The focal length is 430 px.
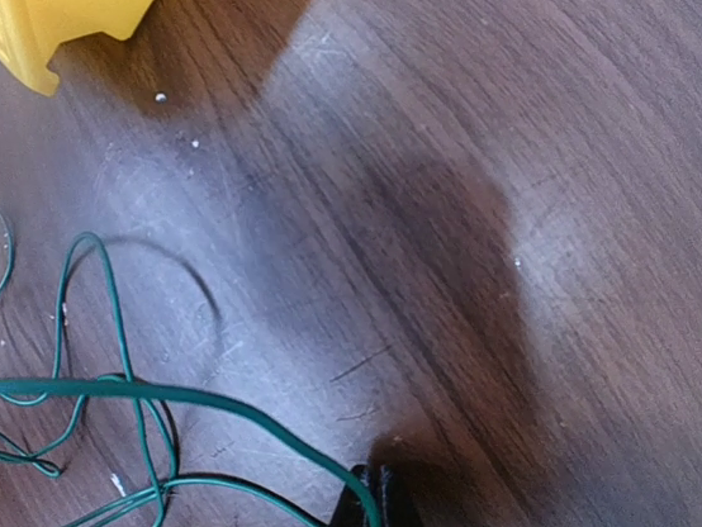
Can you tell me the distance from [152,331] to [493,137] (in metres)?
0.10

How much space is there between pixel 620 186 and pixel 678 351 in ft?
0.14

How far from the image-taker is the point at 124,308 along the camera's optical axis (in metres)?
0.11

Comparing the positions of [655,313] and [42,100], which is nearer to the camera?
[655,313]

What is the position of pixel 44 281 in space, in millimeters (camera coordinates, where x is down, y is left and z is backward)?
(7, 107, -124)

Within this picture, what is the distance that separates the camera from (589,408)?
0.08m

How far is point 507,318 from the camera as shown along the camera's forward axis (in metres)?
0.09

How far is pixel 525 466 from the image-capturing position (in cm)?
8.7

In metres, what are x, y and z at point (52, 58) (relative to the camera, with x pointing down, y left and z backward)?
(-0.079, 0.117, -0.127)

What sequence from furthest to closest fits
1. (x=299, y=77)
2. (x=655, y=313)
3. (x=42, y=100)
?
(x=42, y=100), (x=299, y=77), (x=655, y=313)

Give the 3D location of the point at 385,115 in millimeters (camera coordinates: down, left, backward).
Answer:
(-34, -8, -95)

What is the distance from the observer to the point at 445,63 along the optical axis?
9.1 cm

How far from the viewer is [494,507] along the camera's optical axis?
88 millimetres

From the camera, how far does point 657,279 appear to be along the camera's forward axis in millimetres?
80

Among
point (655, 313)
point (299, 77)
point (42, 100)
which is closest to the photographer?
point (655, 313)

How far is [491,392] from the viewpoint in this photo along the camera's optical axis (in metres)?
0.09

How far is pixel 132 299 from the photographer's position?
11.3 centimetres

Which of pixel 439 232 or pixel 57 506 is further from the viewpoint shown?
pixel 57 506

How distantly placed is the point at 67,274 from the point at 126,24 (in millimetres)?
83

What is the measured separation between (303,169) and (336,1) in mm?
47

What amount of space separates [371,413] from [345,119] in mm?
69

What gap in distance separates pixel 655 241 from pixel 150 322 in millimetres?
131

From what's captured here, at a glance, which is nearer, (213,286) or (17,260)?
(213,286)
